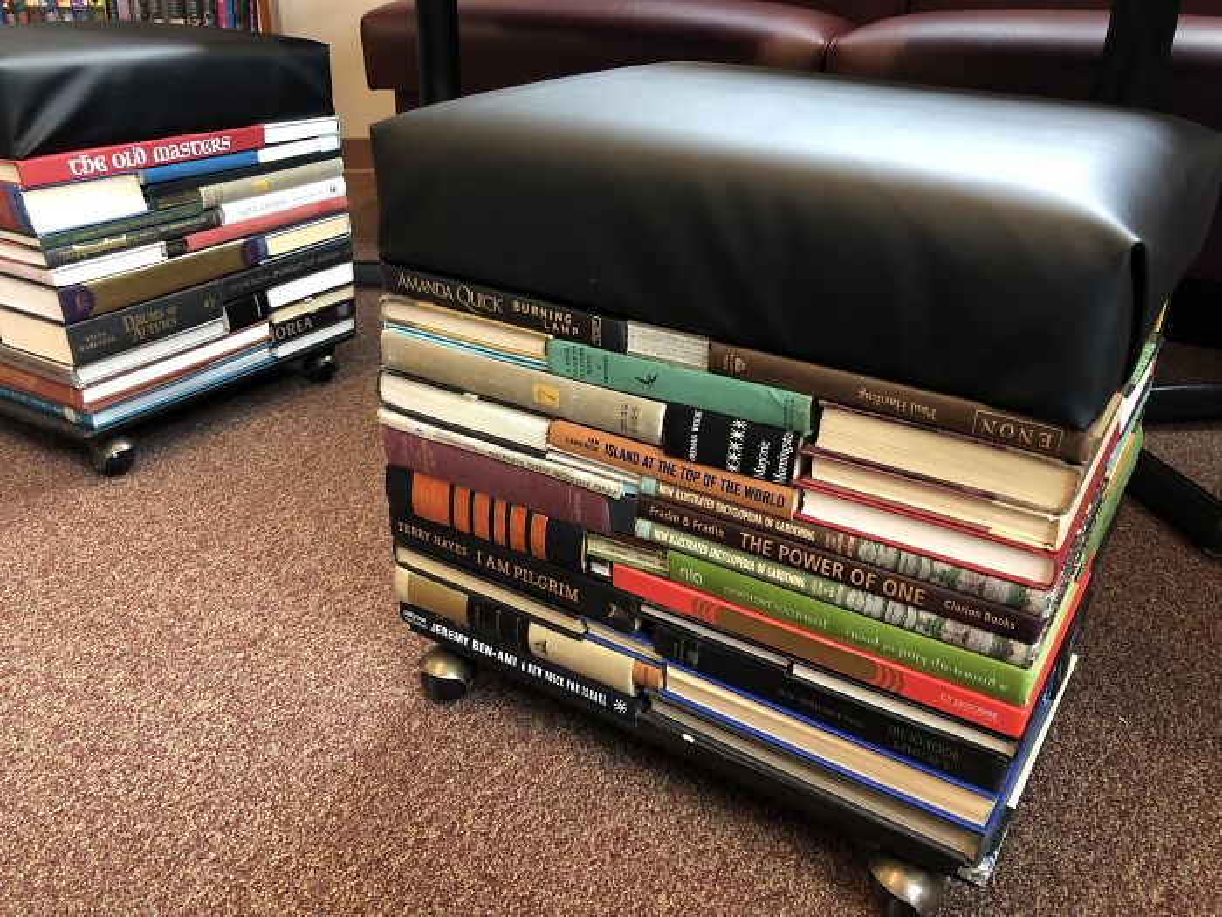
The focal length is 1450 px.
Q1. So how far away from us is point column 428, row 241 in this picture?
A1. Roughly 33.9 inches.

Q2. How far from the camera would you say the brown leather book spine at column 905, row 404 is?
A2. Estimated at 28.9 inches.

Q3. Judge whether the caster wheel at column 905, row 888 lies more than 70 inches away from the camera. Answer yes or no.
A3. No.

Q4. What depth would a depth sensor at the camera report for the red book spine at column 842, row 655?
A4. Roughly 31.4 inches.

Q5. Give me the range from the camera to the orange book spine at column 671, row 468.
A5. It's about 32.5 inches away.

